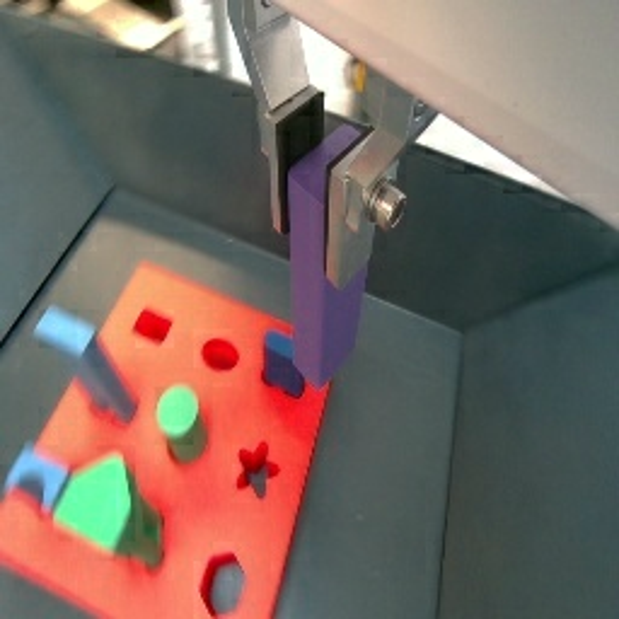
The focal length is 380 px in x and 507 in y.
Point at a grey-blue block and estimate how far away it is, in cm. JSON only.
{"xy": [76, 339], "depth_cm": 26.0}
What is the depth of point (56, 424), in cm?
33.5
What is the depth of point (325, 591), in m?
0.336
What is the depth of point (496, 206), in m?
0.368
